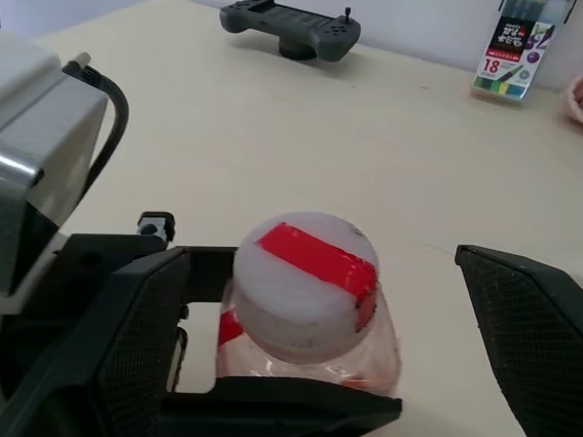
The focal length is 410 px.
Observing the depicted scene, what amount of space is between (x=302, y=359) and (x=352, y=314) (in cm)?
1.7

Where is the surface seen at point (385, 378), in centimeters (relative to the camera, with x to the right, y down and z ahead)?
(2.5, 4.2, 10.6)

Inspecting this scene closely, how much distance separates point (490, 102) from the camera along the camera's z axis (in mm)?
542

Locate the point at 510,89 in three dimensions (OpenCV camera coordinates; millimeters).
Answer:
(277, -163, 516)

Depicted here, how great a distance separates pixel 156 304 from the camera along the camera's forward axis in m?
0.078

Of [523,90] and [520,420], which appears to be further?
[523,90]

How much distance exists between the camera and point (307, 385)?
0.098 m

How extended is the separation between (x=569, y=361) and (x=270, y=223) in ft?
0.220

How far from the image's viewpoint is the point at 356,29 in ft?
1.848

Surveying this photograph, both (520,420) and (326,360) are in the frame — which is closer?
(520,420)

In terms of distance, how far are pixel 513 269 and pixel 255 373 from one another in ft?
0.212

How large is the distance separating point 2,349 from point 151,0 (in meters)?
0.842

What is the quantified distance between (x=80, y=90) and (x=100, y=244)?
58 millimetres

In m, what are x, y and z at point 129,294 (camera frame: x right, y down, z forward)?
(-0.029, 0.013, 0.070)

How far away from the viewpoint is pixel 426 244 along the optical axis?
1.104ft

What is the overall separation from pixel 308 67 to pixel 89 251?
525mm

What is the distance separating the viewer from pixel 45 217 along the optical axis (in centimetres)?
8.8

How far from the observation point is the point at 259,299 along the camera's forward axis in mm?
92

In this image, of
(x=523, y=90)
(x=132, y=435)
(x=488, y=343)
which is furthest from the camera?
(x=523, y=90)

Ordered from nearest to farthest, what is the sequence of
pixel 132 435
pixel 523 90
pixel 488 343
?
pixel 132 435 → pixel 488 343 → pixel 523 90

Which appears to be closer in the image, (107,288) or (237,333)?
(107,288)

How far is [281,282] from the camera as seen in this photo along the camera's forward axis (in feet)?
0.306

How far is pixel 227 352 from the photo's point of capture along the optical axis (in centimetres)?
10.7
